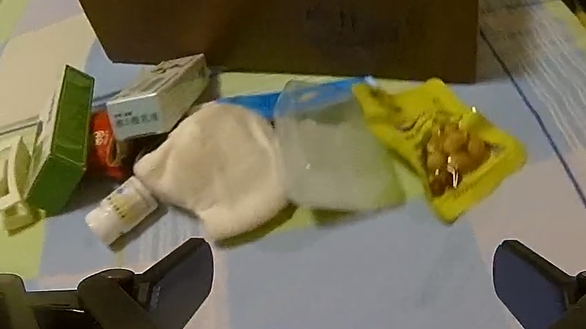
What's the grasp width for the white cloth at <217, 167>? About 0.076 metres.
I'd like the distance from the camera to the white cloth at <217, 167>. About 0.305 metres.
